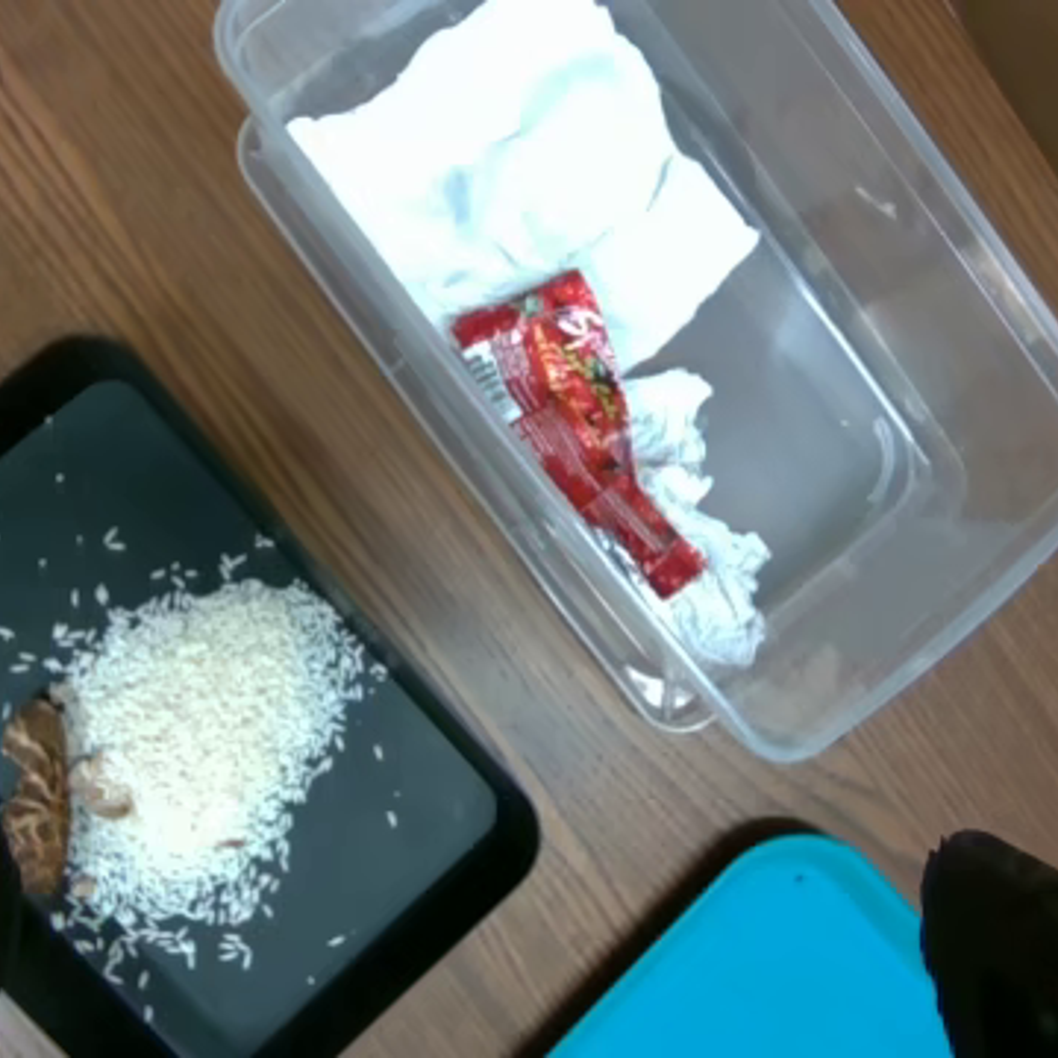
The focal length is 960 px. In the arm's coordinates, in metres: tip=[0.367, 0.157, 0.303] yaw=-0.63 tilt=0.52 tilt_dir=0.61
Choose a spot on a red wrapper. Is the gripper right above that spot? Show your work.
Red wrapper: at (536, 342)
Spot straight below the gripper: (341, 642)
Offset right in the picture ≈ 0.074 m
Offset up in the picture ≈ 0.121 m
Picture right, in the arm's axes = (cos(yaw), sin(yaw)) = (cos(-0.63), sin(-0.63)) = (0.808, -0.589)
Picture up, in the arm's axes = (-sin(yaw), cos(yaw)) = (0.589, 0.808)
Move = offset right * picture right + offset up * picture up = 0.074 * (0.808, -0.589) + 0.121 * (0.589, 0.808) = (0.131, 0.054) m
Goal = tip + move = (0.367, 0.157) + (0.131, 0.054) = (0.498, 0.211) m
Length of the move = sqrt(0.131^2 + 0.054^2) = 0.142 m
Lined up (within 0.02 m)? 0.142 >= 0.02, so no
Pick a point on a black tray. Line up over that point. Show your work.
Black tray: at (72, 459)
Spot straight below the gripper: (341, 642)
Offset right in the picture ≈ -0.108 m
Offset up in the picture ≈ 0.073 m
Picture right, in the arm's axes = (cos(yaw), sin(yaw)) = (cos(-0.63), sin(-0.63)) = (0.808, -0.589)
Picture up, in the arm's axes = (-sin(yaw), cos(yaw)) = (0.589, 0.808)
Move = offset right * picture right + offset up * picture up = -0.108 * (0.808, -0.589) + 0.073 * (0.589, 0.808) = (-0.044, 0.123) m
Goal = tip + move = (0.367, 0.157) + (-0.044, 0.123) = (0.323, 0.280) m
Length of the move = sqrt((-0.044)^2 + 0.123^2) = 0.131 m
Lined up before moving (within 0.02 m)? 0.131 >= 0.02, so no
